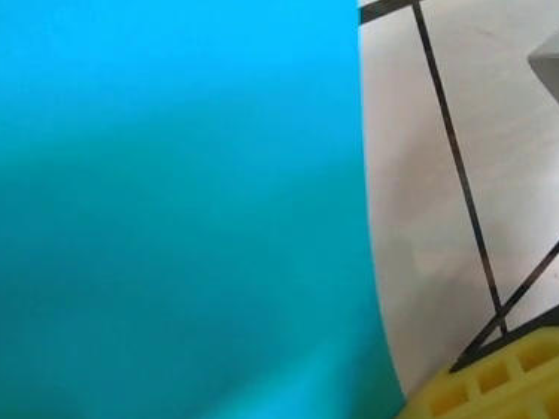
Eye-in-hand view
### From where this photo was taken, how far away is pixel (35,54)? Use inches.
3.7 inches.

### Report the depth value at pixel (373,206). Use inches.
5.8 inches.

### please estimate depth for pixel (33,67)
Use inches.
3.7 inches.

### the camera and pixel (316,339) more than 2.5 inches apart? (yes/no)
Yes.

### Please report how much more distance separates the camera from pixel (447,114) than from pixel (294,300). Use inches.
1.7 inches.

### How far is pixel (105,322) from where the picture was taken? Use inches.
3.9 inches.

